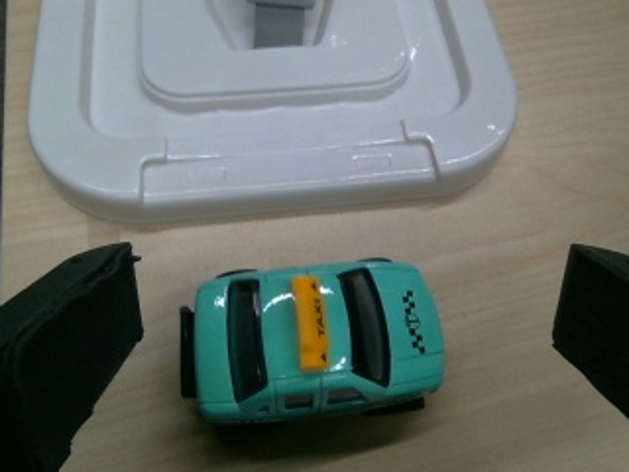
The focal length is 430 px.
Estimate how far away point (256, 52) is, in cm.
15.4
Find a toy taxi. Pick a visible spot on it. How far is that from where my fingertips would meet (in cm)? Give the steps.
Where the fingertips would meet: pixel (344, 264), depth: about 11.4 cm
Toy taxi: pixel (309, 341), depth: about 9.0 cm
Ahead = object depth - fingertip depth = 9.0 - 11.4 = -2.4 cm
Right of the fingertips: about -0.9 cm
Down from the fingertips: about 1.5 cm
Straight-line distance = sqrt(ahead^2 + right^2 + down^2) = sqrt((-2.4)^2 + (-0.9)^2 + 1.5^2) = 3.0 cm
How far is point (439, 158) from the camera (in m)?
0.137
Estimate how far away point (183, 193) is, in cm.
13.1
